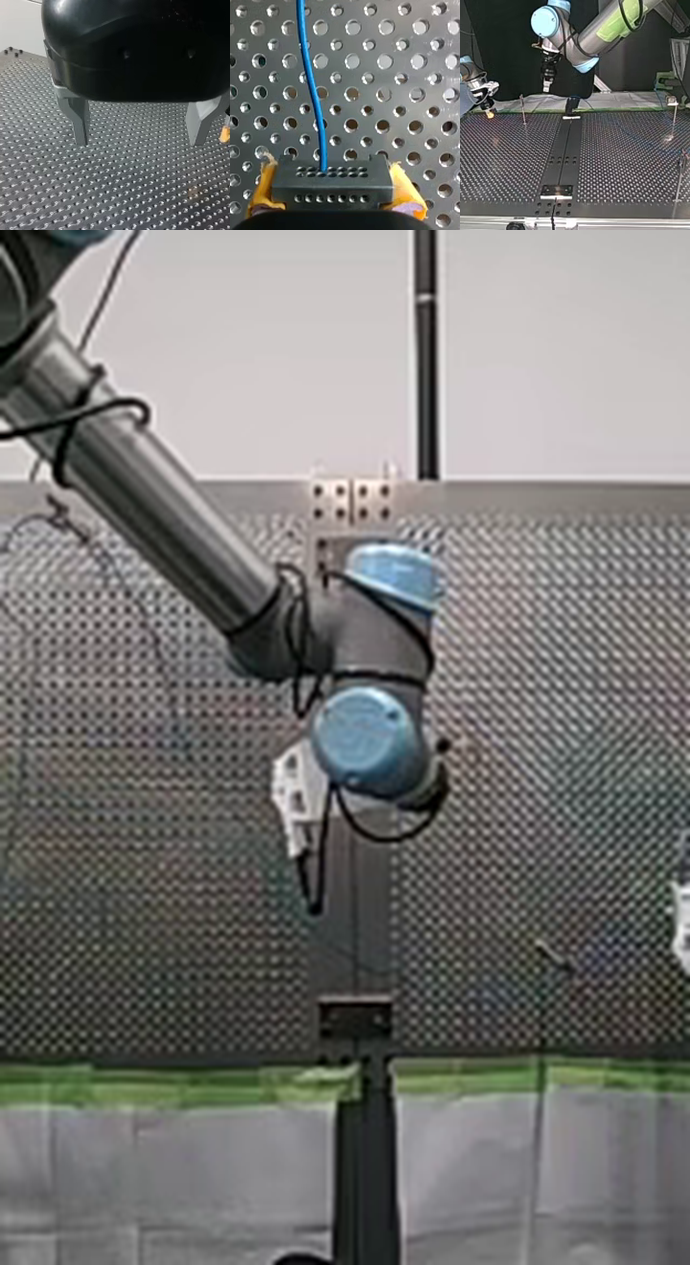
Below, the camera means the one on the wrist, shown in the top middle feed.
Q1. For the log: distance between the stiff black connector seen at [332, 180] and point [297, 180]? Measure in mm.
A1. Roughly 12 millimetres.

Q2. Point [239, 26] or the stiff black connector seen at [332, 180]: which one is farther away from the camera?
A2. Point [239, 26] is the more distant one.

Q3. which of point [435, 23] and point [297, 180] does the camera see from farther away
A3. Probably point [435, 23].

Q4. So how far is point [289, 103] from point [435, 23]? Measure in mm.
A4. Approximately 101 millimetres.

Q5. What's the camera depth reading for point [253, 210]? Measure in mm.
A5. 115 millimetres or so.

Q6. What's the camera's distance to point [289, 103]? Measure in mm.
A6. It's roughly 216 millimetres from the lens.

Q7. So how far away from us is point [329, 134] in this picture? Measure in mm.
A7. Maybe 216 millimetres.

